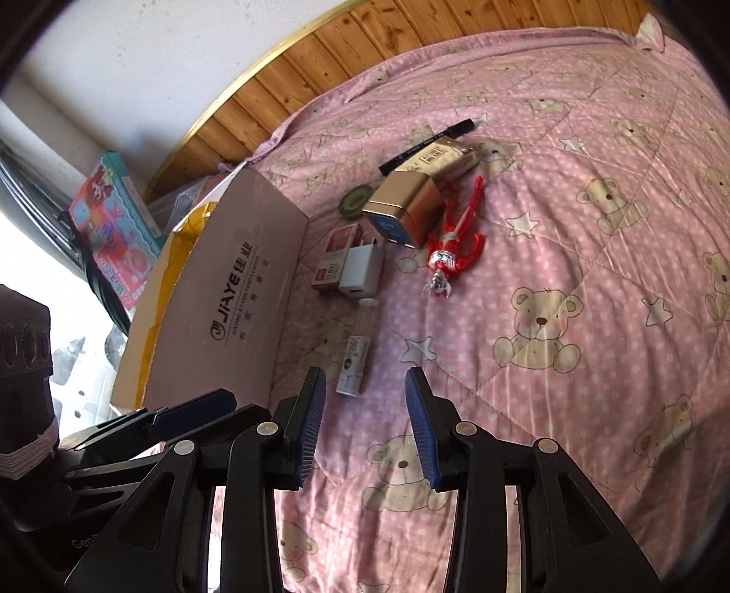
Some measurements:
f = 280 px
- more remote of the spot at pixel (x=342, y=455) and the spot at pixel (x=139, y=334): spot at pixel (x=139, y=334)
- more distant of the spot at pixel (x=429, y=204) / the spot at pixel (x=380, y=501): spot at pixel (x=429, y=204)
- the spot at pixel (x=487, y=195) distance from lens (cm): 22.1
- camera range to the spot at pixel (x=468, y=160) (cm): 23.7
